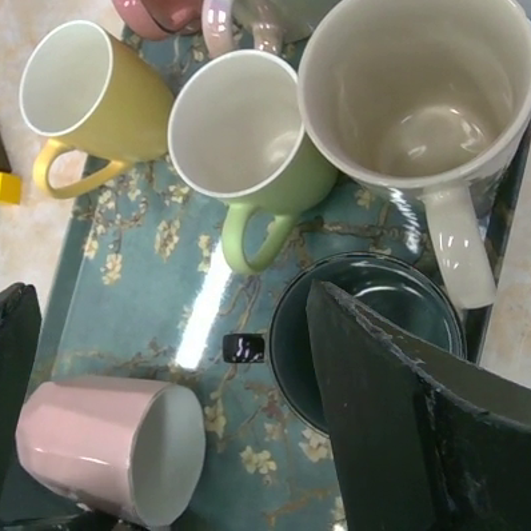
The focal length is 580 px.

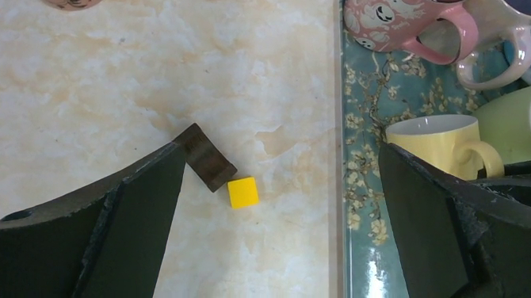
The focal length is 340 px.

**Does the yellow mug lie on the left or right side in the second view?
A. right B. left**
A

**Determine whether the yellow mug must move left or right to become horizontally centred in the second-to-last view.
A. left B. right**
B

